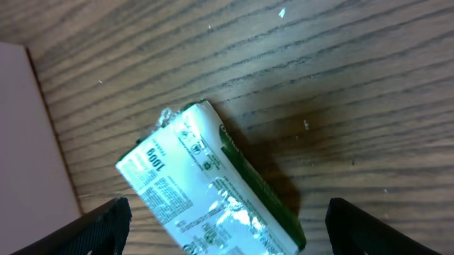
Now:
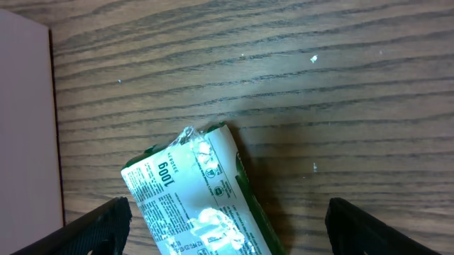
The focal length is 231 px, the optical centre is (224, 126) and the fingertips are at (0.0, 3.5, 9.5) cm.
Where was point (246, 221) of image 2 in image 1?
[240, 189]
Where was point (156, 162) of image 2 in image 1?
[144, 150]
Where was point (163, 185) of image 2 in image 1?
[156, 171]
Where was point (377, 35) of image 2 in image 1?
out of view
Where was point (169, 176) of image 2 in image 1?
[159, 161]
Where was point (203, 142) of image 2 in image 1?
[182, 120]
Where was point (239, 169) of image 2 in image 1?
[224, 141]
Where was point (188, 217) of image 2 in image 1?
[186, 196]
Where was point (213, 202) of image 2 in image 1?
[204, 177]
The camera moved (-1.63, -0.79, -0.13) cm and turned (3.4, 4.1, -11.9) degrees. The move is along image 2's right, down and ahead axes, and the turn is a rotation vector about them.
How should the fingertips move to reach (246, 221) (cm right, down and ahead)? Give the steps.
In image 1: (240, 189)
Lens distortion: small
Corrected for the turn = (240, 189) rotated by (-3.4, -4.1, 11.9) degrees = (209, 204)
Shift in x = 209 - 246 = -37 px
Pixels from centre = 209 - 224 = -15 px
Depth = (focal length × move right - pixels from centre × move ahead) / shift = (231 × (-1.63) - (-15) × (-0.13)) / (-37) = (-376.53 - 1.95) / (-37) = -378.48 / (-37) = 10.2 cm
Right of the camera = (x - centre x) × depth / focal length = (246 - 224) × 10.2 / 231 = 1.0 cm
Down from the camera = (y - centre y) × depth / focal length = (221 - 126) × 10.2 / 231 = 4.2 cm
From the fingertips = (right, down, depth) - fingertips = (1.0, 4.2, 10.2) - (0.0, 3.5, 9.5) = (1.0, 0.7, 0.7) cm
Is that point where the fingertips would close? yes
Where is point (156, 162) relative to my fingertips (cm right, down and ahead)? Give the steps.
In image 1: (144, 150)
Lens distortion: small
Corrected for the turn = (144, 150) rotated by (-3.4, -4.1, 11.9) degrees = (120, 145)
Shift in x = 120 - 156 = -36 px
Pixels from centre = 120 - 224 = -104 px
Depth = (focal length × move right - pixels from centre × move ahead) / shift = (231 × (-1.63) - (-104) × (-0.13)) / (-36) = (-376.53 - 13.52) / (-36) = -390.05 / (-36) = 10.8 cm
Right of the camera = (x - centre x) × depth / focal length = (156 - 224) × 10.8 / 231 = -3.2 cm
Down from the camera = (y - centre y) × depth / focal length = (162 - 126) × 10.8 / 231 = 1.7 cm
From the fingertips = (right, down, depth) - fingertips = (-3.2, 1.7, 10.8) - (0.0, 3.5, 9.5) = (-3.2, -1.8, 1.3) cm
Is that point where the fingertips would close? no
